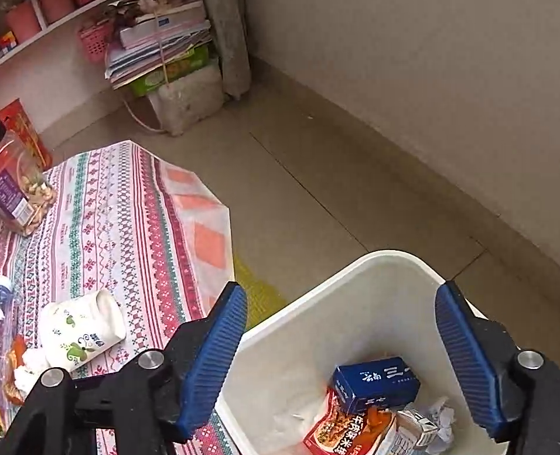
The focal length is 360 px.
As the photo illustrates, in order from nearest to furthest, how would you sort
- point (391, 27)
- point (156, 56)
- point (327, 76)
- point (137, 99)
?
point (391, 27)
point (327, 76)
point (156, 56)
point (137, 99)

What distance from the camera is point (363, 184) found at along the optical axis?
0.761 m

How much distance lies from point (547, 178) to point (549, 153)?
0.135ft

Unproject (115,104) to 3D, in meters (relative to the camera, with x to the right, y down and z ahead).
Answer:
(-0.669, -0.462, 1.268)

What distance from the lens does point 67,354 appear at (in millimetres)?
292

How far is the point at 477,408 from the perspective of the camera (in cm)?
6.7

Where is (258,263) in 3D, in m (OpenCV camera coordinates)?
(-0.042, 0.069, 0.690)

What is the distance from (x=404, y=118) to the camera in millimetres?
625

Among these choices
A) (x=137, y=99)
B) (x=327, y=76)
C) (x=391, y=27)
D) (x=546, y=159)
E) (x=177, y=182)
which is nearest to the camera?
(x=546, y=159)

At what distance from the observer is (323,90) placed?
32.93 inches

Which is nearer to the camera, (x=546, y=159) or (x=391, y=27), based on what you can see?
(x=546, y=159)

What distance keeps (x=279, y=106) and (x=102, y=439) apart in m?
0.945

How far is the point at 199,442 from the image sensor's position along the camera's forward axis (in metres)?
0.260

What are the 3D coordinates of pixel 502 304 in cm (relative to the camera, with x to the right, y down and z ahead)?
(37.0, 13.9, 51.9)

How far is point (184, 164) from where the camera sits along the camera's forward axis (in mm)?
950

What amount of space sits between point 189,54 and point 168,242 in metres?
0.722

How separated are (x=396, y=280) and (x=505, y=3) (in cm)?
36.1

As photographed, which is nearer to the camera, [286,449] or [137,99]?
[286,449]

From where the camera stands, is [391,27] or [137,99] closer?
[391,27]

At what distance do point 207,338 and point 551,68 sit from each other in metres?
0.451

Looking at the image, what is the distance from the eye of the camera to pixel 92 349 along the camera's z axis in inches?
11.90

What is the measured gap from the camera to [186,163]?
94.8 cm

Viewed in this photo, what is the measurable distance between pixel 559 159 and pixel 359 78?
441mm
